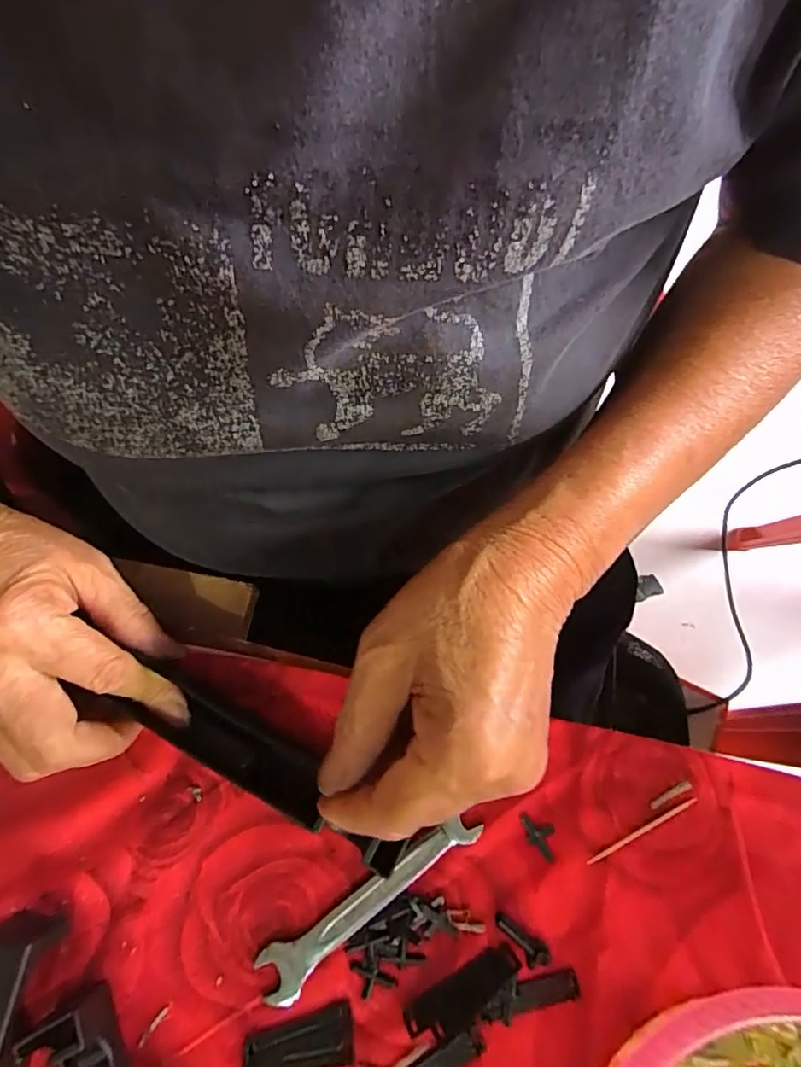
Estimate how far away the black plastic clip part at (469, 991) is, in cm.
23.4
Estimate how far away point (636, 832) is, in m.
0.252
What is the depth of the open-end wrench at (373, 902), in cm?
24.3
